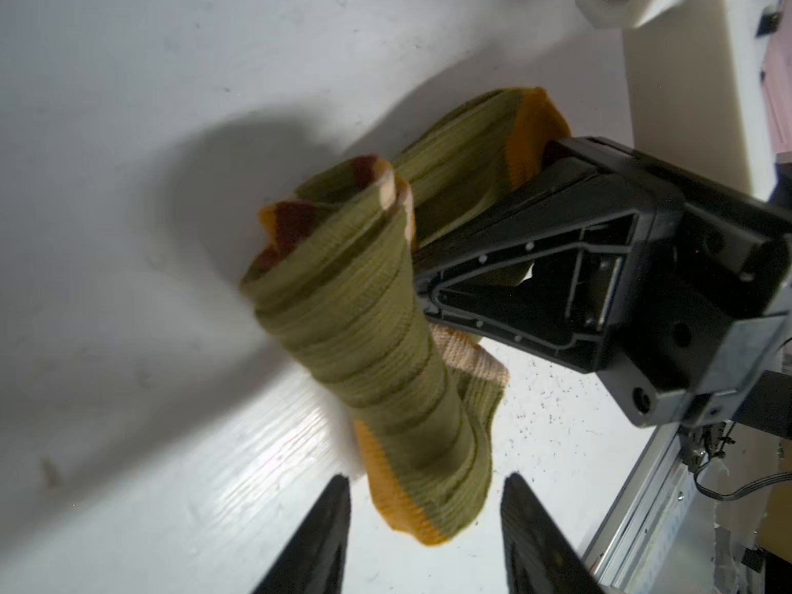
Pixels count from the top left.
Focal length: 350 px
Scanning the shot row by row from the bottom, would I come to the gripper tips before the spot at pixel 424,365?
Yes.
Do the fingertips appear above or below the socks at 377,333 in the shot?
The fingertips appear below the socks at 377,333 in the shot.
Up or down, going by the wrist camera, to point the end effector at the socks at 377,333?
For the jaws to point directly at the socks at 377,333, the camera frame direction is up.
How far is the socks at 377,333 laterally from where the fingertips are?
Seen from the wrist camera, the socks at 377,333 is offset from the fingertips by 1.2 centimeters left.
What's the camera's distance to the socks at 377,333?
The camera sees the socks at 377,333 at a depth of 9.1 centimeters.
